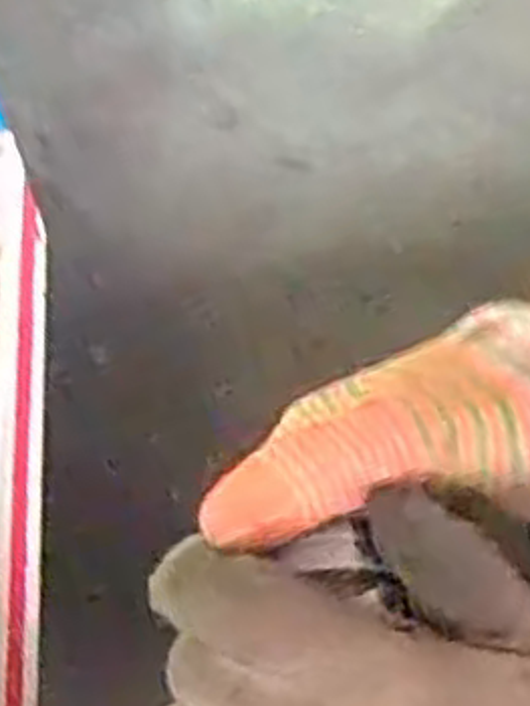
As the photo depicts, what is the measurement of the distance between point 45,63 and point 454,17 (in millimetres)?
589

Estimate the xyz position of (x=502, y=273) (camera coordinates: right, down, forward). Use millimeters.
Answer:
(299, -100, 1659)

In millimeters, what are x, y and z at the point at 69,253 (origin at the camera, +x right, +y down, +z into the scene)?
(-240, -123, 1568)

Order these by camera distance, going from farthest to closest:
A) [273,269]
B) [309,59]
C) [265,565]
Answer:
[309,59]
[273,269]
[265,565]

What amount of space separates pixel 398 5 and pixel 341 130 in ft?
0.790

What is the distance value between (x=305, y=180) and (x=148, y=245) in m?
0.241

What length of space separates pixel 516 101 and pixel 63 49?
63.0 centimetres

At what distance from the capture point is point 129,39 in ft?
6.014

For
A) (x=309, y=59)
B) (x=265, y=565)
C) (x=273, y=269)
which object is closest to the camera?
(x=265, y=565)

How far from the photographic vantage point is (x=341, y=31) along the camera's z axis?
1865 millimetres

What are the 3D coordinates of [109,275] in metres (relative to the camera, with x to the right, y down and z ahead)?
(-0.189, -0.095, 1.562)

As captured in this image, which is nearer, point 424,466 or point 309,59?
point 424,466

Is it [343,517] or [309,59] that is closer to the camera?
[343,517]

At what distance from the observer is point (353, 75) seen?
1823 mm

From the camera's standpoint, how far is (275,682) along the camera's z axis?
305 mm

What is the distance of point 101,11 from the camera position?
1.868 meters

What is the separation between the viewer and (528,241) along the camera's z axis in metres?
1.665

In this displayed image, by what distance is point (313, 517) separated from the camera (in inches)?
12.27

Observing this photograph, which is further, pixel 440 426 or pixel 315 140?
pixel 315 140

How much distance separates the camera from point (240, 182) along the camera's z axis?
1699 mm

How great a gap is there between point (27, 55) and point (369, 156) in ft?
1.639

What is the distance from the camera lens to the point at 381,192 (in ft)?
5.579

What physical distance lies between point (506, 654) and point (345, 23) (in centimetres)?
164.8
